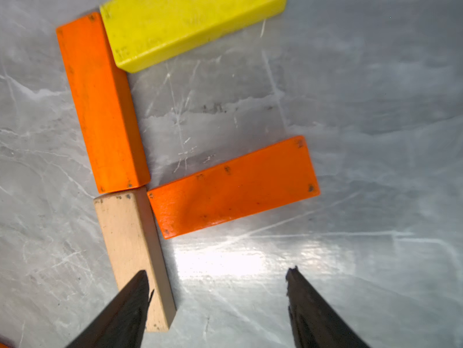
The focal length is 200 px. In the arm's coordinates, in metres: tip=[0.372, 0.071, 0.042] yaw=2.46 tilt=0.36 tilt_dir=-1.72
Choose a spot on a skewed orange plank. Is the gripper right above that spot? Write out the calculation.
Skewed orange plank: at (232, 186)
Where the gripper would land: (229, 247)
Offset right in the picture ≈ 0.004 m
Offset up in the picture ≈ 0.042 m
Picture right, in the arm's axes = (cos(yaw), sin(yaw)) = (cos(2.46), sin(2.46)) = (-0.777, 0.630)
Picture up, in the arm's axes = (-sin(yaw), cos(yaw)) = (-0.630, -0.777)
Move = offset right · picture right + offset up · picture up = 0.004 · (-0.777, 0.630) + 0.042 · (-0.630, -0.777) = (-0.030, -0.030) m
New position = tip + move = (0.372, 0.071) + (-0.030, -0.030) = (0.342, 0.041) m
Distance to move = √((-0.030)² + (-0.030)²) = 0.042 m
Lined up (within 0.02 m)? 0.042 ≥ 0.02, so no
